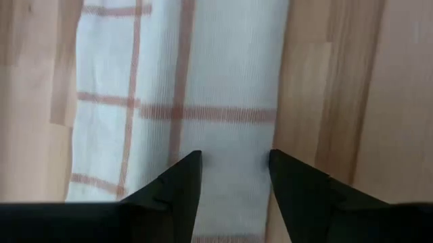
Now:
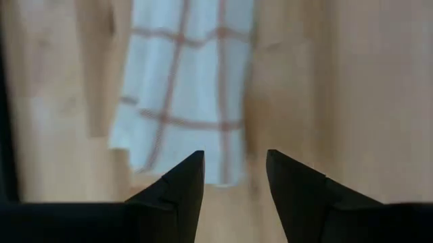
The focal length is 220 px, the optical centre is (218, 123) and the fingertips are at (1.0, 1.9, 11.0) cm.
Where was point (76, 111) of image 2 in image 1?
[44, 91]
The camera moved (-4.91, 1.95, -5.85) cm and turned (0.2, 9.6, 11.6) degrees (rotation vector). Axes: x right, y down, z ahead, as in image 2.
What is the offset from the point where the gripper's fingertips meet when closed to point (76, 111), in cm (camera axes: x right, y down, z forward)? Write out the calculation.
Match in image 1: (44, 91)
Lens distortion: small
With the camera's turn undone = (44, 91) rotated by (-0.2, -9.6, -11.6) degrees = (-29, 132)
Parallax in x = -29 - 76 = -105 px
Pixels from centre = -29 - 218 = -247 px
Depth = (focal length · move right - pixels from centre · move ahead) / parallax = (220 · (-4.91) - (-247) · (-5.85)) / (-105) = (-1080.2 - 1444.95) / (-105) = -2525.15 / (-105) = 24.0 cm
Right of the camera = (x - centre x) · depth / focal length = (76 - 218) · 24.0 / 220 = -15.5 cm
Down from the camera = (y - centre y) · depth / focal length = (111 - 123) · 24.0 / 220 = -1.3 cm
From the fingertips = (right, down, depth) - fingertips = (-15.5, -1.3, 24.0) - (1.0, 1.9, 11.0) = (-16.5, -3.2, 13.0) cm
If I closed now, would that point be between the fingertips? no
